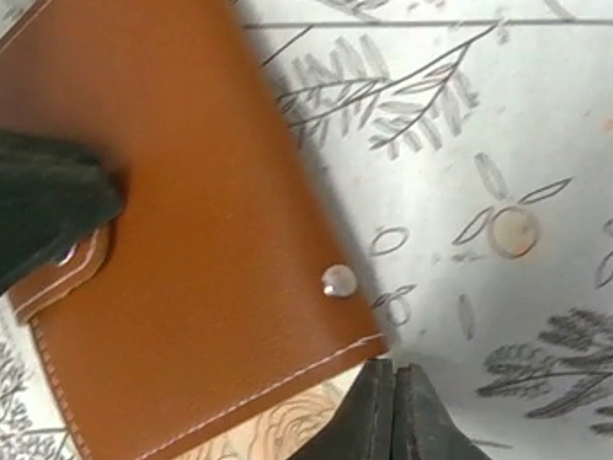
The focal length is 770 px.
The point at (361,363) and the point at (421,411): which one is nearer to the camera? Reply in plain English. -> That's the point at (421,411).
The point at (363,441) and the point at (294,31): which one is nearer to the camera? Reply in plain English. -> That's the point at (363,441).
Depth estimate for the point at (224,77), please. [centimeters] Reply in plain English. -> 16.0 cm, roughly.
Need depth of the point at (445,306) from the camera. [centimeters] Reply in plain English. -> Roughly 14.6 cm.
